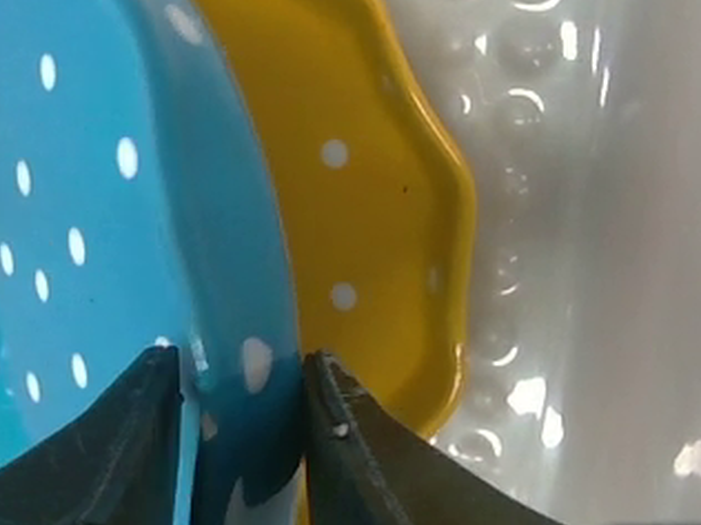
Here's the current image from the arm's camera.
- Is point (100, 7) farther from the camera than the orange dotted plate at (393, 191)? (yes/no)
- No.
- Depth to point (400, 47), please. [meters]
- About 0.205 meters.
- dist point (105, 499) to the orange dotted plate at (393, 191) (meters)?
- About 0.147 meters.
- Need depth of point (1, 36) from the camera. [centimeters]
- About 19.6 centimeters.
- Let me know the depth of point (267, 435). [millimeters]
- About 129 millimeters.
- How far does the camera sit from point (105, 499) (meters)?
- About 0.081 meters.
